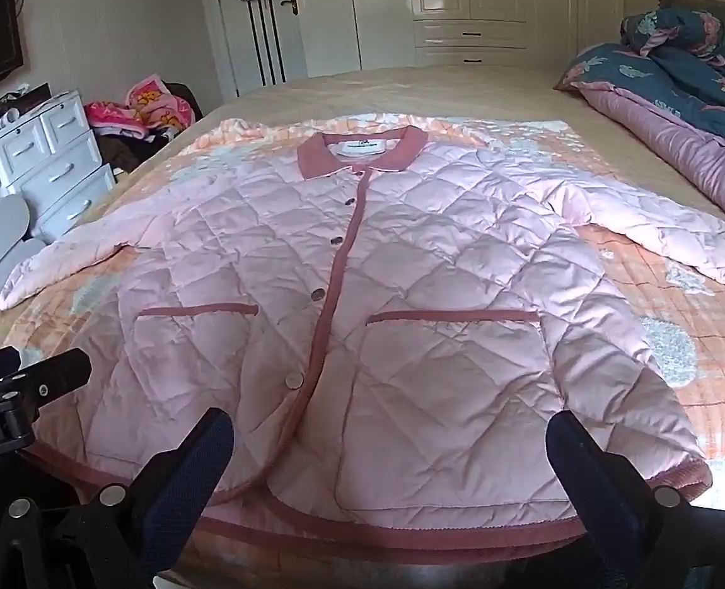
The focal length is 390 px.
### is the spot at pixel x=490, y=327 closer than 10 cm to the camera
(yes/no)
no

